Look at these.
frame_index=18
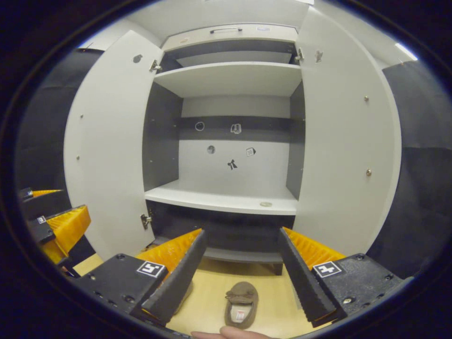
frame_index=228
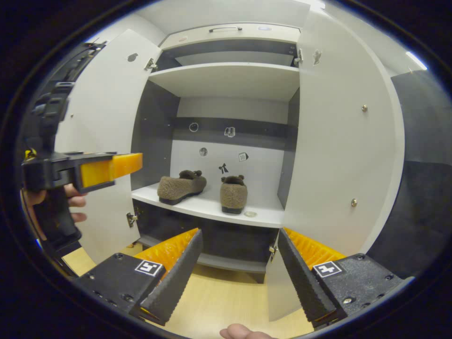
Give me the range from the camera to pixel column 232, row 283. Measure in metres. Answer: 0.401 meters
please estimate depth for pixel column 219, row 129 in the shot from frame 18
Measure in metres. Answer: 0.655 meters
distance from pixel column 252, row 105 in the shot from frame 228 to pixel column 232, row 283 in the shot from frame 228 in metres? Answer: 0.823 meters
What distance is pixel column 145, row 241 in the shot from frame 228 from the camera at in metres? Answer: 0.446 meters
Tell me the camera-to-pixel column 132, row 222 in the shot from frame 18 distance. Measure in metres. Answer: 0.361 meters
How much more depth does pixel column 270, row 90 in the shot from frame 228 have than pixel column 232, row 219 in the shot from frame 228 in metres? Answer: 0.102 meters
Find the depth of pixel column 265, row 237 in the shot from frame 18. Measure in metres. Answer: 0.502 meters
